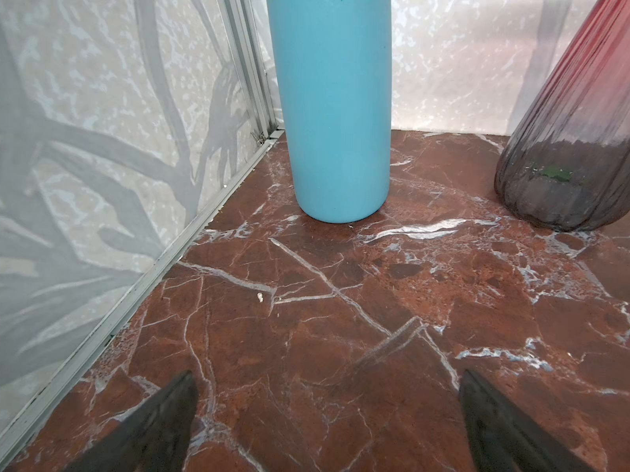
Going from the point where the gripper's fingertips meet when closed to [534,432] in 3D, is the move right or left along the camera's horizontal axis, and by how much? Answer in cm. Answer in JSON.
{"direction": "right", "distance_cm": 5.0}

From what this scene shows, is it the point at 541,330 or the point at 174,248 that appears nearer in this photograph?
the point at 541,330

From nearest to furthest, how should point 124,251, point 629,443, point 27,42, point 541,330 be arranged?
1. point 629,443
2. point 541,330
3. point 27,42
4. point 124,251

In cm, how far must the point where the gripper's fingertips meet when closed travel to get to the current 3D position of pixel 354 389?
8.6

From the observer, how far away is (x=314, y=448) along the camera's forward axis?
0.493 feet

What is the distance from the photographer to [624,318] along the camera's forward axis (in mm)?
171

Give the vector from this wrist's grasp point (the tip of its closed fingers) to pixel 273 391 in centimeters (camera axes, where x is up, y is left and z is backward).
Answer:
(-4.4, 3.0, -7.9)

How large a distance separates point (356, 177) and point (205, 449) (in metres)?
0.204

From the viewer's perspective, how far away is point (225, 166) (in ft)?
1.389

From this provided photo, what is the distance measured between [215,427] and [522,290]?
0.759 ft

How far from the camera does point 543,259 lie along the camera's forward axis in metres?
0.210

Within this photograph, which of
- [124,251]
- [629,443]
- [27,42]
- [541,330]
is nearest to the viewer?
[629,443]

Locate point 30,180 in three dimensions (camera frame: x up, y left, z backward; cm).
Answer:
(4.2, 22.8, -22.4)

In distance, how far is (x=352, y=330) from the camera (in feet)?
0.631

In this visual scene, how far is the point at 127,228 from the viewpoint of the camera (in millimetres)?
300

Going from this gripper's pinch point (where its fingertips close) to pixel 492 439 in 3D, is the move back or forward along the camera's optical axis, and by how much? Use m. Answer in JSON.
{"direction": "back", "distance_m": 0.020}

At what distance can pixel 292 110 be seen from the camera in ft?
0.661

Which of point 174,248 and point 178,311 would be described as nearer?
point 178,311

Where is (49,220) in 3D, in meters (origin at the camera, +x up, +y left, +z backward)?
(0.013, 0.228, -0.239)

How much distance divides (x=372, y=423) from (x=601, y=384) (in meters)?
0.137

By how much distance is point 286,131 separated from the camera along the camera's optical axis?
0.224 meters

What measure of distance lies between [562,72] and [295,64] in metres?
0.197

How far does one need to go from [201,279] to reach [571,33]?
469 mm

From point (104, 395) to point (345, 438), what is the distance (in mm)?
164

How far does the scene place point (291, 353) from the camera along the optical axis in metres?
0.188

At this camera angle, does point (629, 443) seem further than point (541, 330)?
No

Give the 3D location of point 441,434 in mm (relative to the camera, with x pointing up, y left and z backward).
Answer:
(-104, -71, -145)
